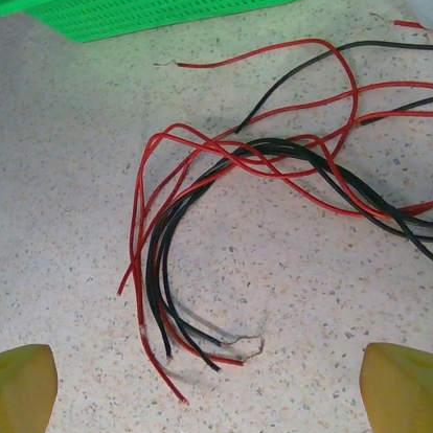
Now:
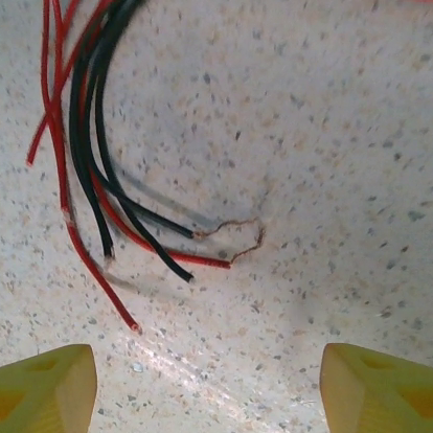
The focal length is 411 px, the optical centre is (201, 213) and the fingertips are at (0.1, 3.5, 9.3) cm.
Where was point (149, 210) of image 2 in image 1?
[194, 328]
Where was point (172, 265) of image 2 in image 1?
[208, 362]
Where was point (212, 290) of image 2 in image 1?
[232, 380]
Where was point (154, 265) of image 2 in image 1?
[196, 364]
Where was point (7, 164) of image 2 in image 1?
[102, 294]
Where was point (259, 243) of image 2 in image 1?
[261, 350]
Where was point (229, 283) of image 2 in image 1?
[243, 376]
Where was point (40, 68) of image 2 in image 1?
[129, 234]
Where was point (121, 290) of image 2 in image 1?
[175, 380]
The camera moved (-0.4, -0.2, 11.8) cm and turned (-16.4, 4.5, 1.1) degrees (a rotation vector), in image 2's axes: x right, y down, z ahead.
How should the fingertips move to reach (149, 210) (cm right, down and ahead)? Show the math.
Match in image 1: (194, 328)
Lens distortion: small, but the point shifts too little to triangulate reliably
Depth ≈ 16.9 cm
Right of the camera = (x - centre x) * depth / focal length = (149 - 201) * 16.9 / 411 = -2.1 cm
Down from the camera = (y - centre y) * depth / focal length = (210 - 213) * 16.9 / 411 = -0.1 cm
Offset = (right, down, depth) - fingertips = (-2.1, -0.1, 16.9) - (0.1, 3.5, 9.3) = (-2.2, -3.6, 7.6) cm
Would the fingertips close on that exact spot? no
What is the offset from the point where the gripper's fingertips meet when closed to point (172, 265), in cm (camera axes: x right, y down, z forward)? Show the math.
Match in image 1: (208, 362)
Lens distortion: small
With the camera's turn undone = (208, 362) rotated by (16.4, -4.5, -1.1) degrees = (178, 239)
Disparity in y = 239 - 265 = -26 px
Pixels from centre = 239 - 213 = 26 px
Depth = (focal length * move down - pixels from centre * move ahead) / disparity = (411 * (-0.2) - 26 * 11.8) / (-26) = (-82.2 - 306.8) / (-26) = -389 / (-26) = 15.0 cm
Right of the camera = (x - centre x) * depth / focal length = (172 - 201) * 15.0 / 411 = -1.1 cm
Down from the camera = (y - centre y) * depth / focal length = (265 - 213) * 15.0 / 411 = 1.9 cm
Offset = (right, down, depth) - fingertips = (-1.1, 1.9, 15.0) - (0.1, 3.5, 9.3) = (-1.2, -1.6, 5.7) cm
Would the fingertips close on that exact spot? no
